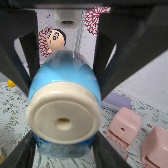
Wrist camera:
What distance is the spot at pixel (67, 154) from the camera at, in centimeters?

around 8.9 cm

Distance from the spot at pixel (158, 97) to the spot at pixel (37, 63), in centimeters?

around 58.3 cm

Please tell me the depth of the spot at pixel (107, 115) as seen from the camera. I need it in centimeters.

around 37.6 cm

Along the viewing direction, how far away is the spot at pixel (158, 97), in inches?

around 20.5 in

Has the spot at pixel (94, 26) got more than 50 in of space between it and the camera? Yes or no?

no

